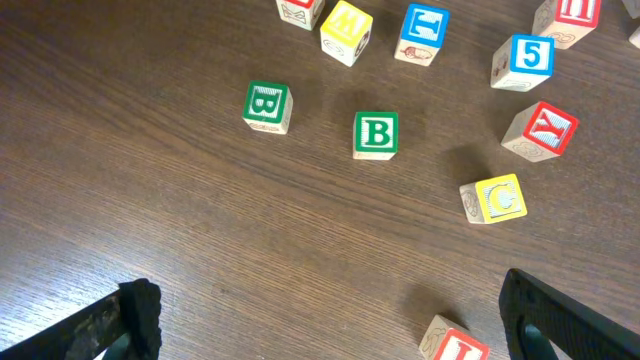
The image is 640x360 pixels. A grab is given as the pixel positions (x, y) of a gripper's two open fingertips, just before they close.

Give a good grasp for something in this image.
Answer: [[240, 107], [303, 119]]

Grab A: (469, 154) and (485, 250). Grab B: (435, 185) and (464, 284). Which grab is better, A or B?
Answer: A

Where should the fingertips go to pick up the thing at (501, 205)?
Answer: [[465, 153], [500, 249]]

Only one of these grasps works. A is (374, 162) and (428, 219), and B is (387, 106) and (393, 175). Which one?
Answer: B

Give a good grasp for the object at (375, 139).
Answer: [[340, 140], [406, 140]]

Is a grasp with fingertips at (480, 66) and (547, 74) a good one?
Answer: Yes

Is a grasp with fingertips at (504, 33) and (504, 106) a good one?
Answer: Yes

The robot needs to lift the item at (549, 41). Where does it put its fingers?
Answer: [[466, 61], [560, 85]]

